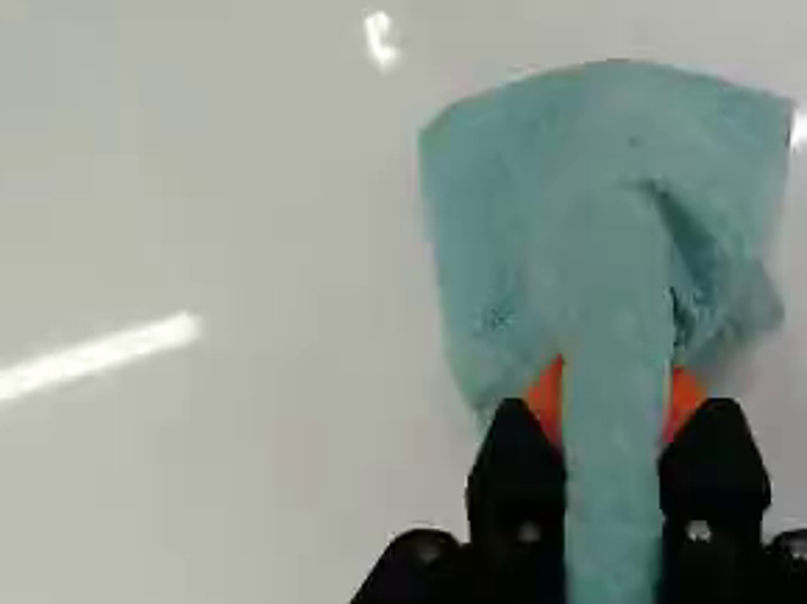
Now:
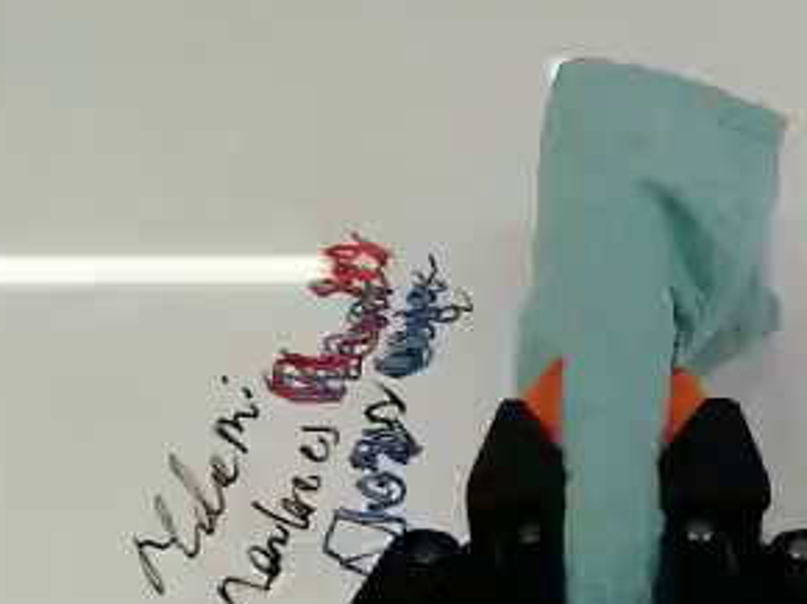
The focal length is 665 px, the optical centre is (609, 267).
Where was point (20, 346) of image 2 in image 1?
out of view
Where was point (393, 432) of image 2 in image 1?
out of view
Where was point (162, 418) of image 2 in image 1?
out of view
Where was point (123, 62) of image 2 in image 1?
out of view
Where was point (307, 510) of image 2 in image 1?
out of view
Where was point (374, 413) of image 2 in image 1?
out of view
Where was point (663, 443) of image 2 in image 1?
on the gripper
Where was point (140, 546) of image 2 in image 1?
out of view
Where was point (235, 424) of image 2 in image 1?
out of view
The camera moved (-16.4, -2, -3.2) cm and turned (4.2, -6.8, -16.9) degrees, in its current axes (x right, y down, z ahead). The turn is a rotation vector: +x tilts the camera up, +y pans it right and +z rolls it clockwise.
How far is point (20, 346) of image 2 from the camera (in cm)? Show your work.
In image 1: out of view, so can't triangulate
Depth ≈ 30.3 cm
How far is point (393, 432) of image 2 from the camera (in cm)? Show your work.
In image 1: out of view, so can't triangulate
Depth ≈ 28.4 cm
